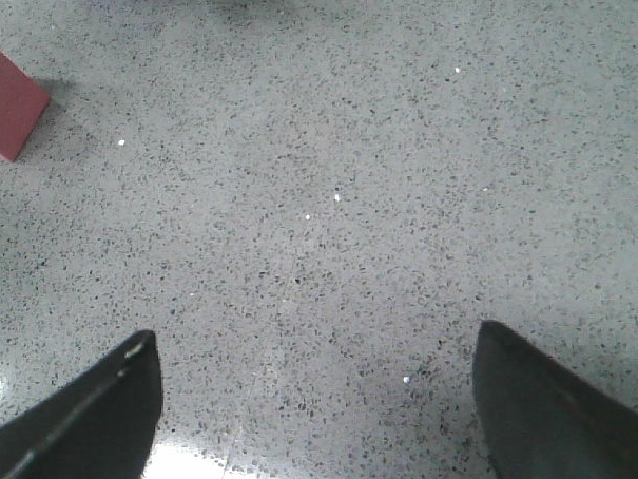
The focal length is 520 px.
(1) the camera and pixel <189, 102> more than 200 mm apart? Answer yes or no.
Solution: Yes
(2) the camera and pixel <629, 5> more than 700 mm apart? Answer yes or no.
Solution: No
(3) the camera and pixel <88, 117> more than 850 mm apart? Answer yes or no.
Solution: No
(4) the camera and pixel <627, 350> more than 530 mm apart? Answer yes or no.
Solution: No
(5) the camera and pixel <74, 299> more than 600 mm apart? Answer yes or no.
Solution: No
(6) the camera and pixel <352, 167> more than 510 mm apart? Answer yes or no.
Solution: No
